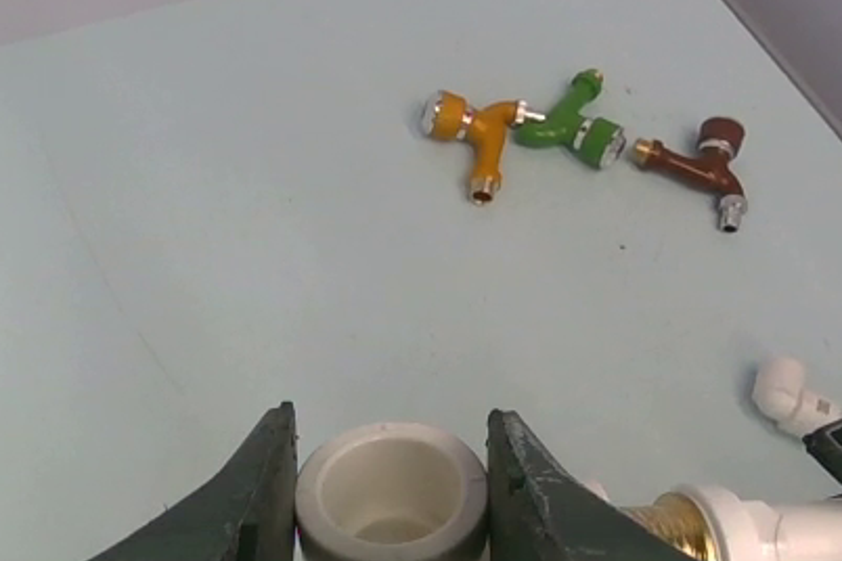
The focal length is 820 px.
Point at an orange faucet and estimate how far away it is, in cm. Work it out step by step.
Pixel: (451, 120)
Edges: (424, 117), (502, 153)
Span in the image = √((502 - 424)² + (153 - 117)²) = 86 px
Physical span ≈ 7.1 cm
Distance from the camera = focal length · physical span / span in the image = 820 · 7.1 / 86 = 67.7 cm
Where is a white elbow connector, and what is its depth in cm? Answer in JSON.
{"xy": [782, 392], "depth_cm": 60.8}
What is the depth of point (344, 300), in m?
0.62
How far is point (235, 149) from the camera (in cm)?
66.9
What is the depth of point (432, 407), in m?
0.59
